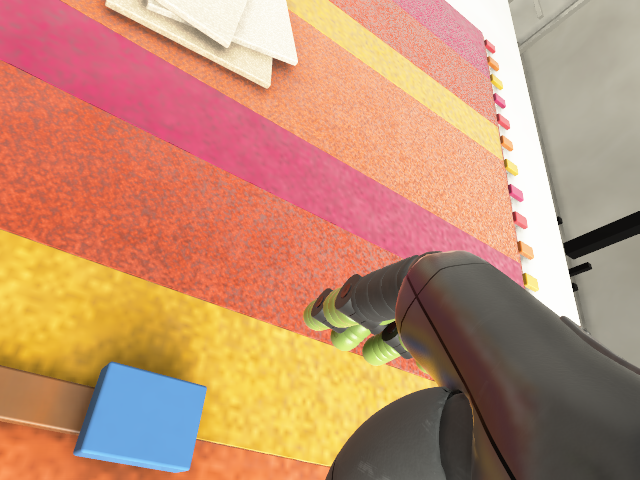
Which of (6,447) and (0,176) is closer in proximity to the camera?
(6,447)

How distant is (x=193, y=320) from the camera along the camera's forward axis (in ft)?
1.21

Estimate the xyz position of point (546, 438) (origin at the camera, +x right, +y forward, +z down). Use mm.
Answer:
(34, 73, 30)

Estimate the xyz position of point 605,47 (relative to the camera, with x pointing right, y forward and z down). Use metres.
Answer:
(1.615, 2.734, -1.089)

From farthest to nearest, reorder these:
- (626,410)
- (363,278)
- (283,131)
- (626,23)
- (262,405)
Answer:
(626,23)
(283,131)
(262,405)
(363,278)
(626,410)

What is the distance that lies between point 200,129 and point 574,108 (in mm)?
2851

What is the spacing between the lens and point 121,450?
0.908 ft

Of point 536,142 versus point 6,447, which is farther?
point 536,142

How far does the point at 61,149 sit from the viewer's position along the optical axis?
362 millimetres

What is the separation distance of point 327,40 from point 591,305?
82.18 inches

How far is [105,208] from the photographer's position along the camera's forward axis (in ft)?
1.19

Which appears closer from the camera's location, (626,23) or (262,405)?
(262,405)

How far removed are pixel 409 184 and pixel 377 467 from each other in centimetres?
54.4

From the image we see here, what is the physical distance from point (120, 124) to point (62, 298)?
0.16 metres

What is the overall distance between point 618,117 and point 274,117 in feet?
8.46

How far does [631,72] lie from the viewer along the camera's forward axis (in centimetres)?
252.8

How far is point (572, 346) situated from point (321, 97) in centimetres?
52.9

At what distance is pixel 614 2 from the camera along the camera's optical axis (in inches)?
110.48

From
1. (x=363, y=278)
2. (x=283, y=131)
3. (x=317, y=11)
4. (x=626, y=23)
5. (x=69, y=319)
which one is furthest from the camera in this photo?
(x=626, y=23)

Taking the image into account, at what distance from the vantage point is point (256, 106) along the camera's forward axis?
0.51 metres

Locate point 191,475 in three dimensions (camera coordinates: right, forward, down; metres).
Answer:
(-0.086, 0.322, 0.157)

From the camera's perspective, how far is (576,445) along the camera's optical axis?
0.230 feet

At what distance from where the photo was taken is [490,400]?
0.09m
